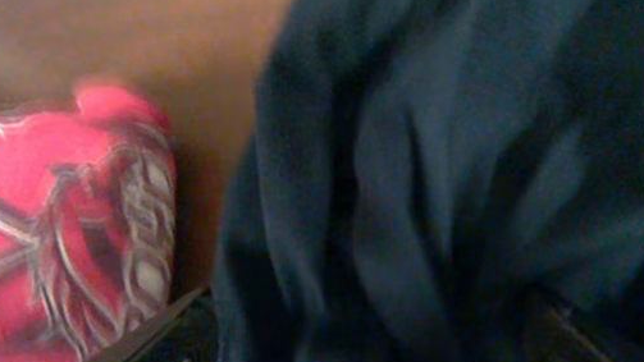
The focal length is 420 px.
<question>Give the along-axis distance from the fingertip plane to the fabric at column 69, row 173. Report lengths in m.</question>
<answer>0.083 m</answer>
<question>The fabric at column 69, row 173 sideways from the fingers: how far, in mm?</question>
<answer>128 mm to the left</answer>
